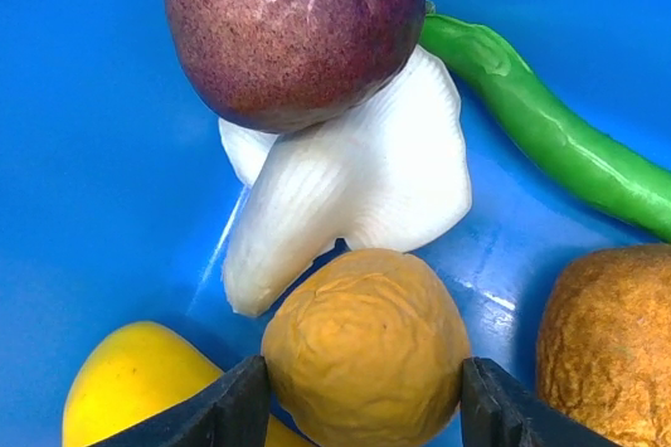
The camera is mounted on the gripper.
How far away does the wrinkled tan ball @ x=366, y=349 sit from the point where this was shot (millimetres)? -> 128 mm
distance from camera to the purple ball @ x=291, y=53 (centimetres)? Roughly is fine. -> 11 cm
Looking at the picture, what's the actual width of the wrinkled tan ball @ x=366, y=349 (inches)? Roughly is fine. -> 2 in
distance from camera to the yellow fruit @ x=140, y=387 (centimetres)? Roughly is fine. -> 15 cm
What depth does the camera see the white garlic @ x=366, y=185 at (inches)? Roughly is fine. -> 6 in
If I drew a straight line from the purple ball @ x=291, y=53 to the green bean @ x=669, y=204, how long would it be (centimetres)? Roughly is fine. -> 12 cm
